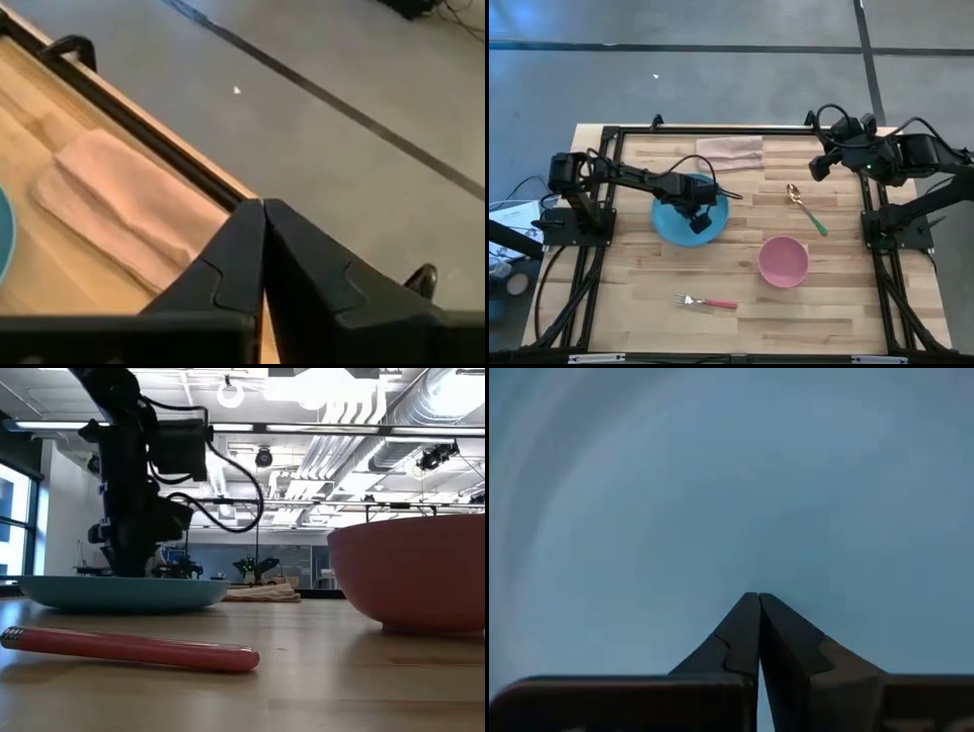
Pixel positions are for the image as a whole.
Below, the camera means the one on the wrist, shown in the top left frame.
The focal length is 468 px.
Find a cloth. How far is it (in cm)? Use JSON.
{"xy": [131, 212], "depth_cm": 54.4}
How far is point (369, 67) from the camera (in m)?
2.34
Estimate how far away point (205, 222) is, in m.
0.53
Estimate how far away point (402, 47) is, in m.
2.50
